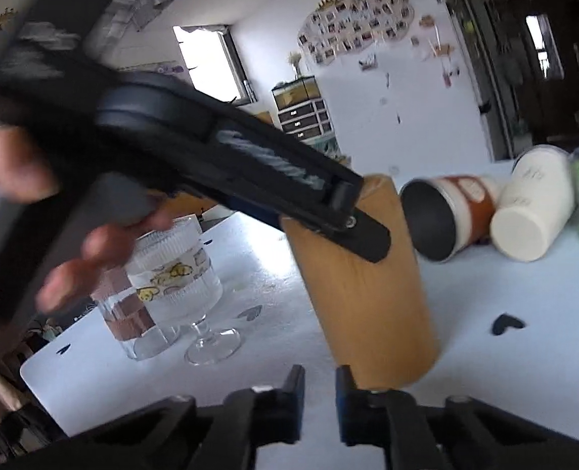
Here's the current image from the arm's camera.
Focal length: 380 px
- Can you see the tumbler? Return JSON.
- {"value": true}
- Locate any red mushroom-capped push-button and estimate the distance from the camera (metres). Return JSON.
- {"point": null, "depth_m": null}
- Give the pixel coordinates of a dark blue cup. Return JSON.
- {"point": null}
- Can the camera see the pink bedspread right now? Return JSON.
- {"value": false}
